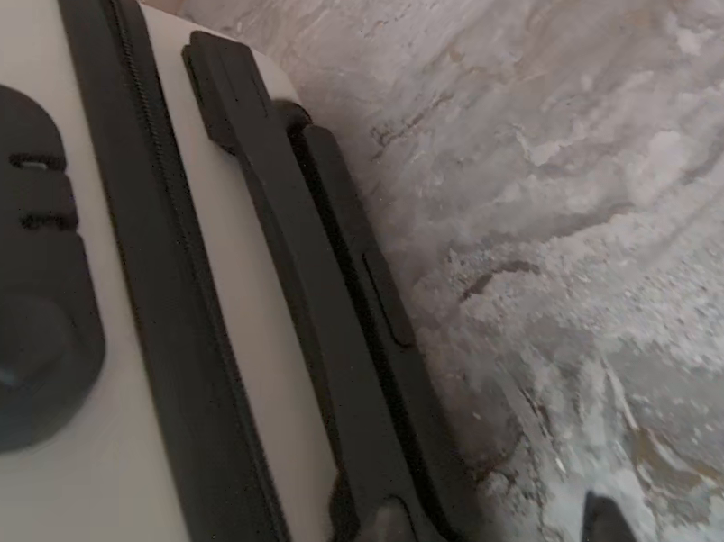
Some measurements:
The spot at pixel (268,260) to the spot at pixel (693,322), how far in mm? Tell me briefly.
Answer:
About 139 millimeters, straight-line.
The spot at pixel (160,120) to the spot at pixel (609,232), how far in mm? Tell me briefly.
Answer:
About 150 millimeters, straight-line.
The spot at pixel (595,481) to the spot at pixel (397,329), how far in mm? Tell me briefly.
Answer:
About 85 millimeters, straight-line.
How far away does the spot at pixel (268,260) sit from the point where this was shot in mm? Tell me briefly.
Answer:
Estimated at 216 millimeters.
